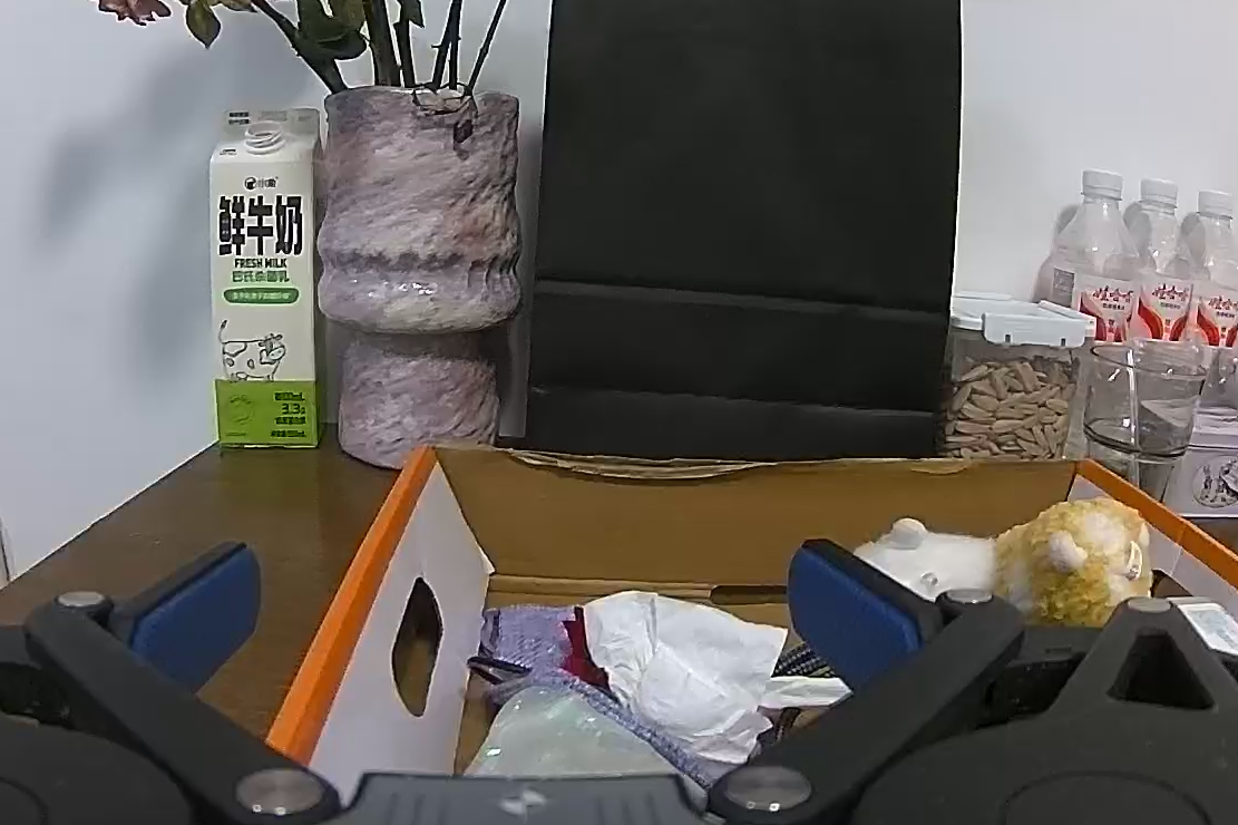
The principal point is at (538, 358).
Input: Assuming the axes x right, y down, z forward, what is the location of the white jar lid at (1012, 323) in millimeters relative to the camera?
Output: (305, -12, 459)
